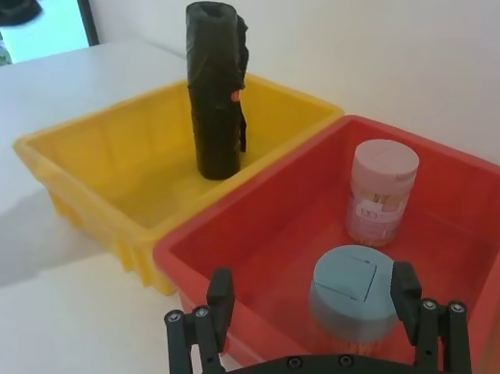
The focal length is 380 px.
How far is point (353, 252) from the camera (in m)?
0.209
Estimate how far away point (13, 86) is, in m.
0.538
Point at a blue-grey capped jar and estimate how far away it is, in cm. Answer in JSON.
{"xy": [354, 295], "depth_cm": 18.7}
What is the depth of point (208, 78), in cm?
31.9
